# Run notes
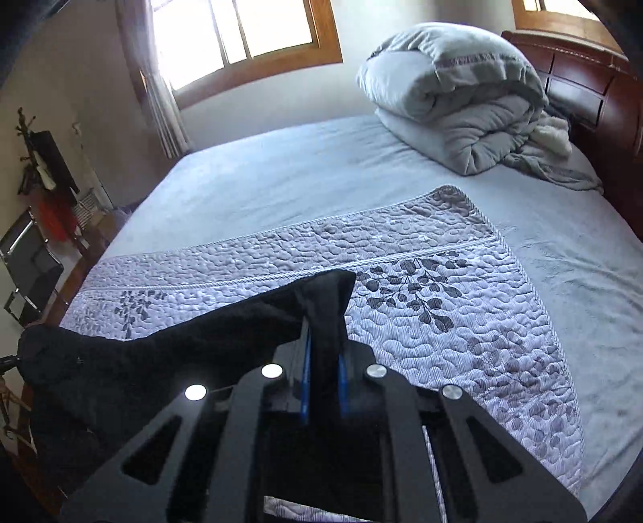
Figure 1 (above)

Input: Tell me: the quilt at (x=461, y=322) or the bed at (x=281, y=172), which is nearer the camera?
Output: the quilt
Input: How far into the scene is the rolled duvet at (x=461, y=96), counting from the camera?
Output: ~519 millimeters
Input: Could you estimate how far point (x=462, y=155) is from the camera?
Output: ~545 millimeters
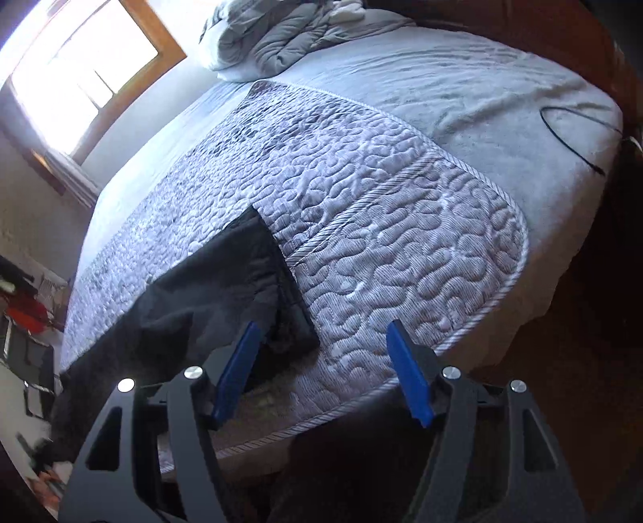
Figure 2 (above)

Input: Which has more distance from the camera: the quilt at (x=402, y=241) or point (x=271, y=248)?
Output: point (x=271, y=248)
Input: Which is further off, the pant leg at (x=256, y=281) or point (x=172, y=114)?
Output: point (x=172, y=114)
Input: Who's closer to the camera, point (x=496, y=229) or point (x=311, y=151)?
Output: point (x=496, y=229)
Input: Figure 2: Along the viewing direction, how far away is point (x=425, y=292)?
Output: ~192 millimeters
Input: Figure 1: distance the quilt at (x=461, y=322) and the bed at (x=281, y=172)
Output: ~713 millimeters
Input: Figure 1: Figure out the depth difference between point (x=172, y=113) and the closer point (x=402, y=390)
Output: ~1296 millimeters
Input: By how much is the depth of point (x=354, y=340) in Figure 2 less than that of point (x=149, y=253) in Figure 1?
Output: 398 millimeters
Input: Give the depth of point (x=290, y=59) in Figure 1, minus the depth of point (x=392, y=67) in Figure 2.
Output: 942 millimeters
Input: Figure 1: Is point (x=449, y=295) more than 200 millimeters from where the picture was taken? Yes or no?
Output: yes
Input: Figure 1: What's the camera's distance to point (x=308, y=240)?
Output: ~496 millimeters
